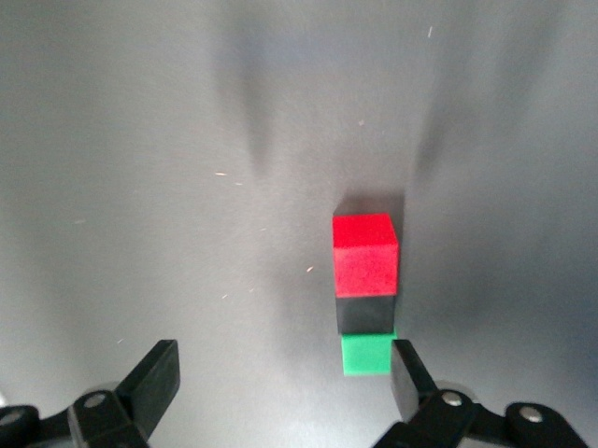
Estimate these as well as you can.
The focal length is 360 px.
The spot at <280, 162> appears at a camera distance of 8 in.
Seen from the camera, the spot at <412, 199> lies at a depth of 8 in.
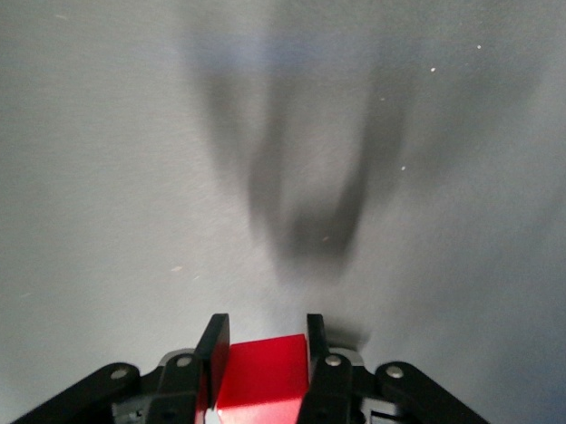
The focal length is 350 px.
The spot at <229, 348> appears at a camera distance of 6 in.
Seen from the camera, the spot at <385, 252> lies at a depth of 7 in.
